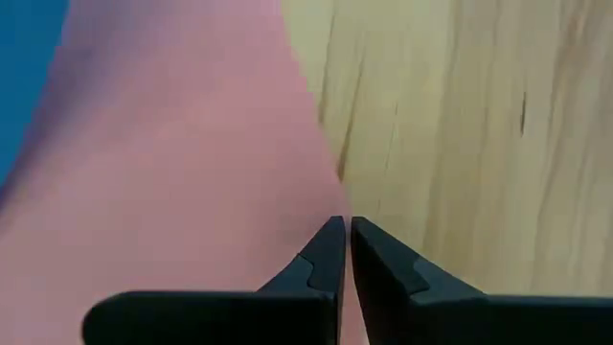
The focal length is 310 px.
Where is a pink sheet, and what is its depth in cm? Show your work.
Pixel: (173, 193)
Edges: (16, 172), (333, 172)
Span in the image = 333 − 16 = 317 px
True span ≈ 10.7 cm
Depth = focal length × true span / span in the image = 310 × 10.7 / 317 = 10.5 cm
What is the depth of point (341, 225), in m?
0.094
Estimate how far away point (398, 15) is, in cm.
11.4
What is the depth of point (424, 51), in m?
0.114
